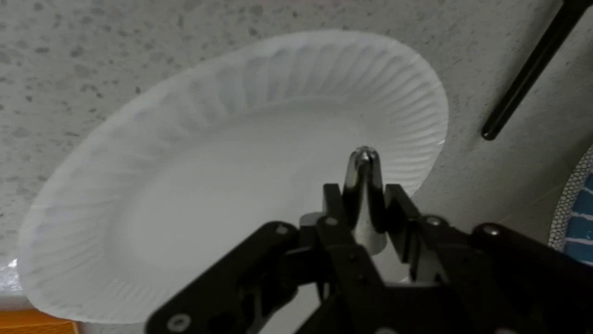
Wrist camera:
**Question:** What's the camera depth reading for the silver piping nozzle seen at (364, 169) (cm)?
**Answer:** About 15.3 centimetres

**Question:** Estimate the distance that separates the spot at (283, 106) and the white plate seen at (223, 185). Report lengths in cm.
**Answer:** About 5.1 centimetres

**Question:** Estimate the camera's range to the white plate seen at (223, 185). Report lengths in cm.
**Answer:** About 16.2 centimetres

